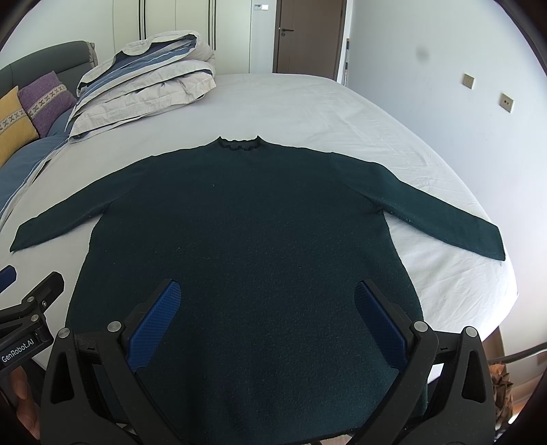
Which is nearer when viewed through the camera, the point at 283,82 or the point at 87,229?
the point at 87,229

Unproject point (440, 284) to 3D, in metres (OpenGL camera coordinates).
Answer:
(0.289, -0.104, -0.256)

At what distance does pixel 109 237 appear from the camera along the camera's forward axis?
0.28 metres

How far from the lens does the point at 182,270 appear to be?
0.26m

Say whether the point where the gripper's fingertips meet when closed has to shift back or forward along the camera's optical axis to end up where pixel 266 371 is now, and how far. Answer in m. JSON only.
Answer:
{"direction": "forward", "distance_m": 0.052}

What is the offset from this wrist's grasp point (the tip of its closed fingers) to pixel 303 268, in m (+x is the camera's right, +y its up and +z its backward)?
(0.045, -0.025, -0.144)

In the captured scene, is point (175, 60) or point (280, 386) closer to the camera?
point (280, 386)

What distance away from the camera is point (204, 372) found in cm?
17.3

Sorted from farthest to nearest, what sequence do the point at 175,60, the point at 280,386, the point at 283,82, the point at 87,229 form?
the point at 283,82 → the point at 175,60 → the point at 87,229 → the point at 280,386

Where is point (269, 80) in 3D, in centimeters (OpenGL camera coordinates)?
(0.9, 84.3, -105.2)

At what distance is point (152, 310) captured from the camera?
0.264 feet

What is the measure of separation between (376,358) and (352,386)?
0.04 meters

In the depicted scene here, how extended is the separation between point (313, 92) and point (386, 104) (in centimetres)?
123.9

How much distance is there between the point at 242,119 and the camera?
0.60m

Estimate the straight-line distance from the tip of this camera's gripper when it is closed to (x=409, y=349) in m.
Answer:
0.09

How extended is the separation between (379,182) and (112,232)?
1.752 ft

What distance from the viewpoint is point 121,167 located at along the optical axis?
429 mm

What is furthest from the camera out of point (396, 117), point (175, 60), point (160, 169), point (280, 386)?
point (396, 117)

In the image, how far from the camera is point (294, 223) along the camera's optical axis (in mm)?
325

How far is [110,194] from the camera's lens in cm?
34.4

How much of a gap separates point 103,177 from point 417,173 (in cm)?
80.5

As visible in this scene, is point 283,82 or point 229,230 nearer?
point 229,230

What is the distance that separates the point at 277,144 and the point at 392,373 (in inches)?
19.87

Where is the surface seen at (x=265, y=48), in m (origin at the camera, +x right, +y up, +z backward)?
(-0.033, 2.159, -1.971)

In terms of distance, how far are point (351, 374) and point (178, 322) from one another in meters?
0.21

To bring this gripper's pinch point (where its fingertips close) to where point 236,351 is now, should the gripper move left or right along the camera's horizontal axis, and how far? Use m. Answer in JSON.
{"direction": "left", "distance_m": 0.036}

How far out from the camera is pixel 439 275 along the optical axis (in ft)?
0.88
